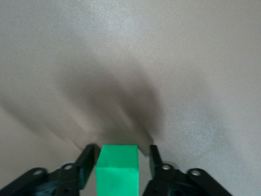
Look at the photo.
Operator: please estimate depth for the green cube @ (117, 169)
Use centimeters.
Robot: 11.8 cm.
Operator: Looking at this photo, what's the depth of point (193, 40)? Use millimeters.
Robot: 123 mm.
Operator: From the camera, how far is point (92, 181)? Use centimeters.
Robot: 16.1 cm.
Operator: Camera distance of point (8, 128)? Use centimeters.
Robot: 14.5 cm.
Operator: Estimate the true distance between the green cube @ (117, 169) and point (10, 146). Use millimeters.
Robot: 111 mm.
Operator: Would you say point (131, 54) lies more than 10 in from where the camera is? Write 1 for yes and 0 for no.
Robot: 0
